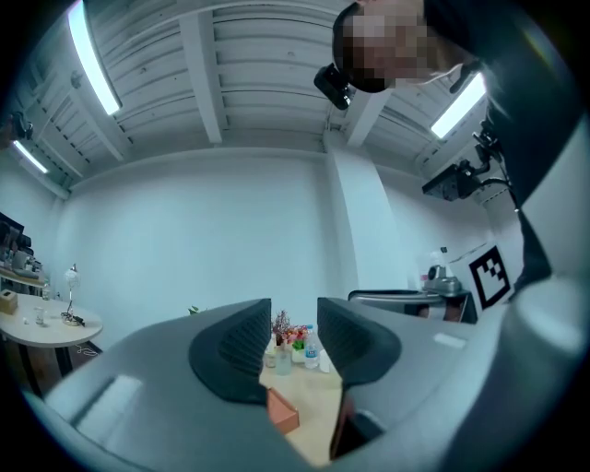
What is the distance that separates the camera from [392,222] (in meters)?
1.162

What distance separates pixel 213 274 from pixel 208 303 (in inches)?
9.88

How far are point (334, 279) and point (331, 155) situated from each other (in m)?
1.322

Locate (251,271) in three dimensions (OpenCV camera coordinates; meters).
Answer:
(-0.358, 0.312, 1.101)

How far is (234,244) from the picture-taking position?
1.151 meters

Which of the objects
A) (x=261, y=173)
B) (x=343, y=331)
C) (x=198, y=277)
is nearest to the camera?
(x=343, y=331)

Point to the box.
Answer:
[283,412]

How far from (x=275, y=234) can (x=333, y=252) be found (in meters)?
0.556

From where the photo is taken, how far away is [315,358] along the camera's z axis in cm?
53.4

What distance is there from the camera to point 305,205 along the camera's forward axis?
136.9cm

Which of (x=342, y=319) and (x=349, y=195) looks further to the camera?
(x=349, y=195)

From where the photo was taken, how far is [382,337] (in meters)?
0.044

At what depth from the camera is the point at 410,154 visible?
5.818 feet

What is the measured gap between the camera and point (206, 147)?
4.388ft

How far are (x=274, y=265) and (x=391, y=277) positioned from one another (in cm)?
97.5

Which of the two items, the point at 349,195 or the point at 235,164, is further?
the point at 235,164

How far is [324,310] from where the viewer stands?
93 mm

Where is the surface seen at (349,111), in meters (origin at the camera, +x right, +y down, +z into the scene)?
(0.665, -1.480, 1.280)
